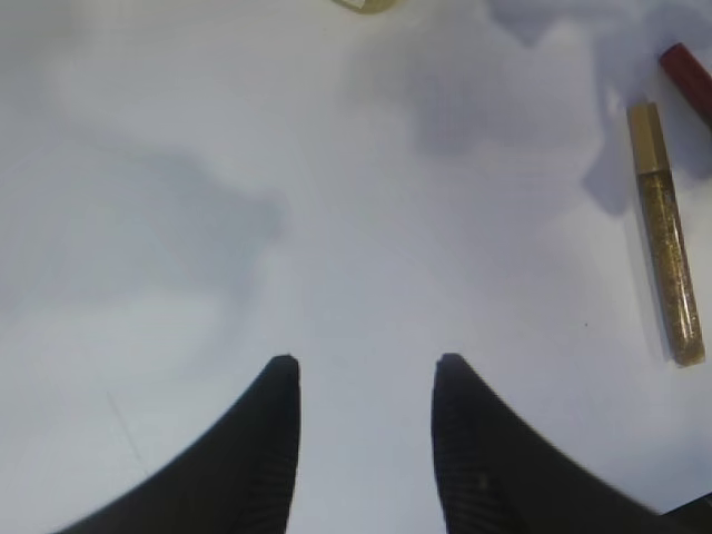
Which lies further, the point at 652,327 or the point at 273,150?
the point at 652,327

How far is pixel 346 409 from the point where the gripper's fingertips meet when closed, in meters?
0.144

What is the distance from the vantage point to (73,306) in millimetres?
240

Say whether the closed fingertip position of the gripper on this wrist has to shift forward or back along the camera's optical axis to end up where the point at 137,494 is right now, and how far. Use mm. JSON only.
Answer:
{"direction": "back", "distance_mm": 51}

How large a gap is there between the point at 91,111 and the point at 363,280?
5.46 inches

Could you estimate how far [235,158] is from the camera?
0.244 metres

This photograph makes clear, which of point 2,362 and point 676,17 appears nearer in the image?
point 2,362

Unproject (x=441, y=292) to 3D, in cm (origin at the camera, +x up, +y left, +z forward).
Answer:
(-2.0, -4.0, 25.9)

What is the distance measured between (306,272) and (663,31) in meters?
0.206

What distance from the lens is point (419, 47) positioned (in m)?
0.252

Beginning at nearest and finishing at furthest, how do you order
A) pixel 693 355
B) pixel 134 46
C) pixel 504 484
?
1. pixel 504 484
2. pixel 134 46
3. pixel 693 355

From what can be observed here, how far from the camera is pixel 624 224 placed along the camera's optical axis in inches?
10.57

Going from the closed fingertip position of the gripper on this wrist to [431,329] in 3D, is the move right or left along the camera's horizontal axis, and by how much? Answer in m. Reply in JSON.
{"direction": "right", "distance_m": 0.033}

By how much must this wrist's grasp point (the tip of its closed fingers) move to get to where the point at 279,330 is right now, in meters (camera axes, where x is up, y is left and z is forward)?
(-0.006, 0.037, 0.131)

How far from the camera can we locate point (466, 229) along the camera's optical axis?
10.20 inches

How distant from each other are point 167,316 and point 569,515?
0.691ft

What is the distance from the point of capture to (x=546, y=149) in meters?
0.261

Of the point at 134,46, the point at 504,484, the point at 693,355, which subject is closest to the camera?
the point at 504,484

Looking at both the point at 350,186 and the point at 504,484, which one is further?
the point at 350,186

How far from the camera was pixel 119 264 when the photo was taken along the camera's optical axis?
241 mm

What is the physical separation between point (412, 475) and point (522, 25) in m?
0.219

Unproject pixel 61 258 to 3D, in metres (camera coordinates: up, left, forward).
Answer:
(-0.004, 0.127, 0.238)

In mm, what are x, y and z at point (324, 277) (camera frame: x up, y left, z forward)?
(-13, 15, 252)

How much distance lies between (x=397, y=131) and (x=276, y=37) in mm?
68

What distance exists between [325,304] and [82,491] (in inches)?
5.32

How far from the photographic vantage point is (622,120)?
10.44 inches

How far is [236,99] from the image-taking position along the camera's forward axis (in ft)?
0.797
